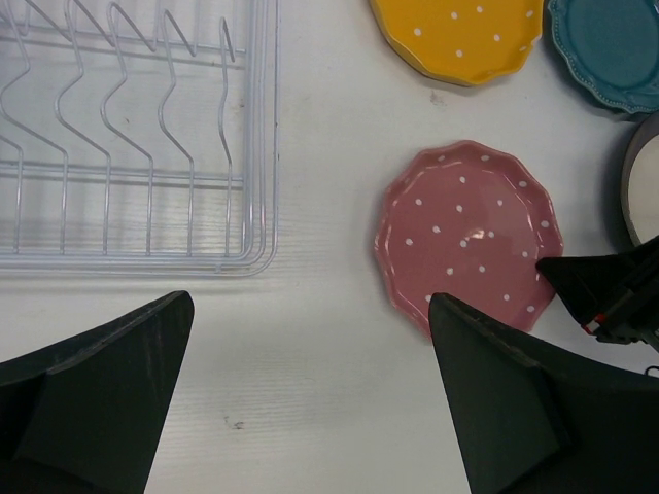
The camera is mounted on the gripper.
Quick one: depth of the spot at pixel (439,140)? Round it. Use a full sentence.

The depth at the spot at pixel (439,140) is 40 centimeters.

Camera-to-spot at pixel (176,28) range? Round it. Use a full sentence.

The estimated depth of the spot at pixel (176,28) from the camera is 34 centimeters.

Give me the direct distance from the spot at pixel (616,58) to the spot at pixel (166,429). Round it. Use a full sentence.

The distance of the spot at pixel (616,58) from the spot at pixel (166,429) is about 60 centimeters.

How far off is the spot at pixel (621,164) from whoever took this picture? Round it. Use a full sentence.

The camera is separated from the spot at pixel (621,164) by 44 centimeters.

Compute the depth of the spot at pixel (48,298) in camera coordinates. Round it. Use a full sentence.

The range from the camera to the spot at pixel (48,298) is 31 centimeters.

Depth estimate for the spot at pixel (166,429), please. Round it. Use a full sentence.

From the viewpoint of this photo, the spot at pixel (166,429) is 32 centimeters away.

